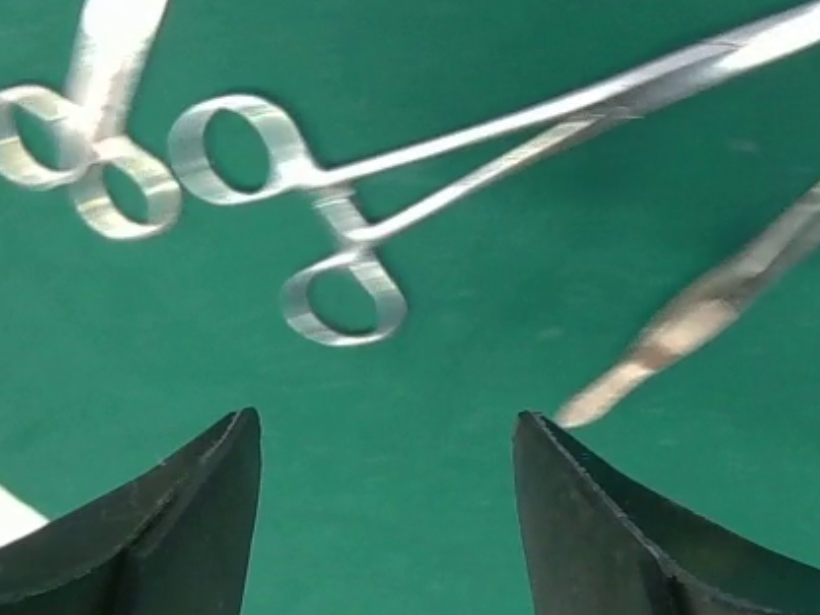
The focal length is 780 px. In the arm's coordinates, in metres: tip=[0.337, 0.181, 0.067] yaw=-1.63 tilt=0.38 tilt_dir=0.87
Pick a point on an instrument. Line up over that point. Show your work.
Instrument: pixel (712, 304)
Where the gripper would land: (458, 270)
Offset right in the image: about 0.060 m
Offset up in the image: about 0.003 m
Image right, in the arm's axes = (cos(yaw), sin(yaw)) = (cos(-1.63), sin(-1.63)) = (-0.059, -0.998)
Image up, in the arm's axes = (-sin(yaw), cos(yaw)) = (0.998, -0.059)
Move = offset right * image right + offset up * image up = 0.060 * (-0.059, -0.998) + 0.003 * (0.998, -0.059) = (-0.001, -0.060) m
Target = tip + move = (0.337, 0.181) + (-0.001, -0.060) = (0.336, 0.121) m
Distance to move = sqrt((-0.001)^2 + (-0.060)^2) = 0.060 m
Lined up to begin with (within 0.02 m)? 0.060 >= 0.02, so no
